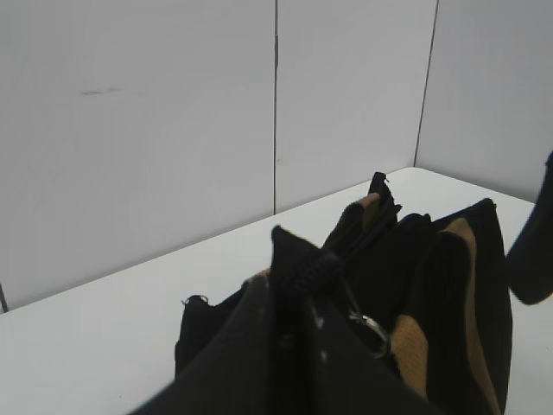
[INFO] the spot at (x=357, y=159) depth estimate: 0.800 meters
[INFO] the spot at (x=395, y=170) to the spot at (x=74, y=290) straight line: 0.640 meters
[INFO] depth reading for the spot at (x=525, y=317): 0.458 meters
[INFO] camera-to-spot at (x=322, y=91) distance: 0.687 meters
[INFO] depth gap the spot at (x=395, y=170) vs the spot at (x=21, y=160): 0.439 meters
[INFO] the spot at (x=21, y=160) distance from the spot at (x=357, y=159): 0.547 meters
